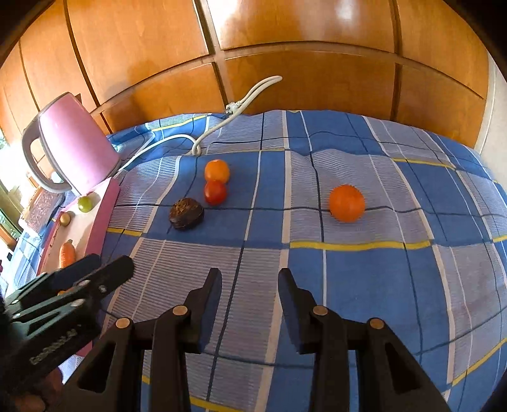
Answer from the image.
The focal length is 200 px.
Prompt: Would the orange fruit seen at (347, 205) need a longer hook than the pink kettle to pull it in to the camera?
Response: No.

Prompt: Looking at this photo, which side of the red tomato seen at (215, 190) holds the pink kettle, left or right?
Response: Left.

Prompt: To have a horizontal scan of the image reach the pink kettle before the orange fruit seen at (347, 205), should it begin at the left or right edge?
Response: Left.

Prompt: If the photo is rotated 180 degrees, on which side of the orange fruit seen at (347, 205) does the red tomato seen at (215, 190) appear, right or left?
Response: Right.

